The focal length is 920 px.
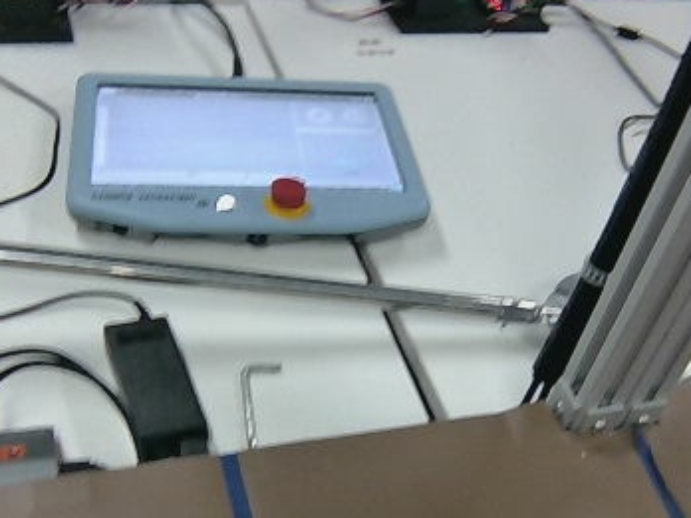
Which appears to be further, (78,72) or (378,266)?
(78,72)

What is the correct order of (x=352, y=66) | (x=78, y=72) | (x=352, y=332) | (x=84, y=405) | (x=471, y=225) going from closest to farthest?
1. (x=84, y=405)
2. (x=352, y=332)
3. (x=471, y=225)
4. (x=78, y=72)
5. (x=352, y=66)

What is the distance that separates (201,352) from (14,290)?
0.14 m

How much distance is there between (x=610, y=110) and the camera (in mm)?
1022

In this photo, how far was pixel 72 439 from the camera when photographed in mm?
575

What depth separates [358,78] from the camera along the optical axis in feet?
3.25

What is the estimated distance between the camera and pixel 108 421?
58.8 centimetres

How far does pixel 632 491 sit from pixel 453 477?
0.356 feet

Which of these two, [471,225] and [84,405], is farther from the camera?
[471,225]

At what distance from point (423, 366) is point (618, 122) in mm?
461

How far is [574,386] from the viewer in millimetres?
541

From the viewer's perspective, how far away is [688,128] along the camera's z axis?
0.42 metres

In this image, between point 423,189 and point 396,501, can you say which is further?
point 423,189

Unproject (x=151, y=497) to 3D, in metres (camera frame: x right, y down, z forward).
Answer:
(-0.103, 0.127, 0.482)

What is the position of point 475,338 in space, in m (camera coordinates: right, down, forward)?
(0.101, 0.062, 0.710)

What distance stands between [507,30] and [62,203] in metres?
0.60

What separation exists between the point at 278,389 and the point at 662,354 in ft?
0.86

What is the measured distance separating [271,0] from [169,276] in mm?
543

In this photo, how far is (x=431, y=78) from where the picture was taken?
1015 millimetres

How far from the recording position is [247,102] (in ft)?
2.84

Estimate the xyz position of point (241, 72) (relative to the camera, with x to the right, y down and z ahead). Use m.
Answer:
(-0.105, -0.188, 0.957)

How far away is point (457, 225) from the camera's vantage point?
0.82m

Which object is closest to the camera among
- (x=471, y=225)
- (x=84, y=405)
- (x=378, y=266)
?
(x=84, y=405)
